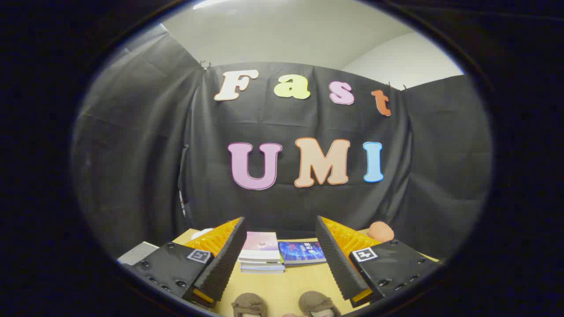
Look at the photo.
In terms of distance to the camera, which is greater: the flat blue-covered book at column 302, row 252 or the spot at pixel column 327, row 85?
Answer: the spot at pixel column 327, row 85
In terms of distance to the camera, which is greater: the spot at pixel column 388, row 193 or the spot at pixel column 383, row 234?
Answer: the spot at pixel column 388, row 193
Compute the depth of the spot at pixel column 269, row 185 in camera coordinates. Use inches.
Answer: 34.1 inches
How far away does the spot at pixel column 352, row 171 sit from the point where this was shot? Use inches.
Answer: 36.0 inches
distance camera the spot at pixel column 285, row 134
Use inches.
Answer: 34.6 inches
Compute the depth of the spot at pixel column 252, row 109 in camera coordinates. Use inches.
Answer: 34.0 inches
Can you measure the spot at pixel column 388, row 193 to the flat blue-covered book at column 302, row 252? Use inches.
Answer: 34.1 inches
